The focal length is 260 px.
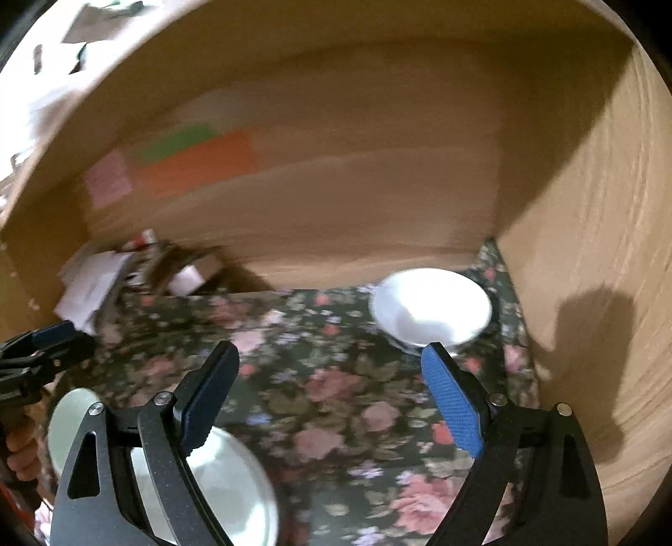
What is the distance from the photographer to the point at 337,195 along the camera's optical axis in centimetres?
32.2

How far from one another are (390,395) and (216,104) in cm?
40.0

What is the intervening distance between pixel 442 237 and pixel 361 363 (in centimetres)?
20.4

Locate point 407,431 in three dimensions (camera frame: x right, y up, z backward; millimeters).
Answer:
(77, -151, -216)

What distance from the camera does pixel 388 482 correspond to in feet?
0.572

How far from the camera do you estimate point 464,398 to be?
0.070 m

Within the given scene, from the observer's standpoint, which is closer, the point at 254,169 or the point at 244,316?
the point at 254,169

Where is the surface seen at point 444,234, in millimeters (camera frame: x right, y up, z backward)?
(162, 61, -337)

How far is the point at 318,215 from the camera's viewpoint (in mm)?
343

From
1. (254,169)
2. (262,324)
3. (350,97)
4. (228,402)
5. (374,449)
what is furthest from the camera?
(262,324)

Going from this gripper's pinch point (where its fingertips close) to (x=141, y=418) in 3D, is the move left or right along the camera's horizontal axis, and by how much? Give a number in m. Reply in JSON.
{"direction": "left", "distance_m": 0.057}

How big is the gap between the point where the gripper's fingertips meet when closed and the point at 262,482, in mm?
158

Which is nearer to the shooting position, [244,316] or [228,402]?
[228,402]

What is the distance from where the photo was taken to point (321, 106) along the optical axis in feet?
0.818

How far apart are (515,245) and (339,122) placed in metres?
0.257

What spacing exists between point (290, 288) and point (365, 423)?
0.253 meters

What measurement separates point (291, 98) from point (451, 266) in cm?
32.2

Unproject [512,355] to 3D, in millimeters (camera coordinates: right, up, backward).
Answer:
(193, -82, -214)

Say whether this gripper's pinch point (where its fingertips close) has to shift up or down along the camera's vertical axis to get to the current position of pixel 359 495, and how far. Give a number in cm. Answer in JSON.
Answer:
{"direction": "down", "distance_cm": 15.4}

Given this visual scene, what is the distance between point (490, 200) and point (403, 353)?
23.3 cm

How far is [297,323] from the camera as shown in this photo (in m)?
0.374

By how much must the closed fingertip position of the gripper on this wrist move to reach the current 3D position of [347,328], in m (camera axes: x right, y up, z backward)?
(0.024, -0.031, -0.217)

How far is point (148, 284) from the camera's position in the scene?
0.324 meters

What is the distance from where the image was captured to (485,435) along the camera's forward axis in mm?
54

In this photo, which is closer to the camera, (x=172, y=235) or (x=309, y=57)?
(x=309, y=57)

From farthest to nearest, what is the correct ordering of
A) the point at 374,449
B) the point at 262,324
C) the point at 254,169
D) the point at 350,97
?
the point at 262,324 > the point at 254,169 > the point at 350,97 > the point at 374,449

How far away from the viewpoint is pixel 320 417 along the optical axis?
0.247 metres
